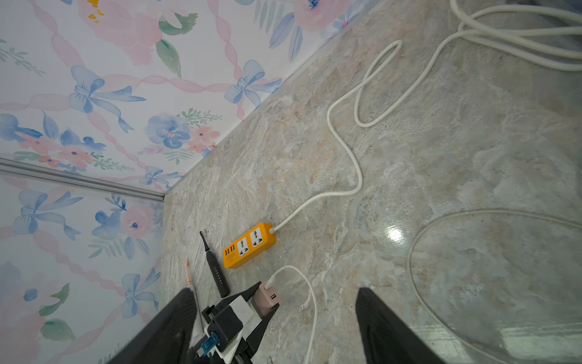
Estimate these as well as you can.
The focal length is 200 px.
Who's closer to the camera, point x=459, y=307 or point x=408, y=178?
point x=459, y=307

What depth does the camera see point x=251, y=25 at, in mm? Digits only.
480

what depth is point x=154, y=340 at
(in mm) Digits only.
66

what depth is point x=257, y=114 at
(in mm) Digits only.
643

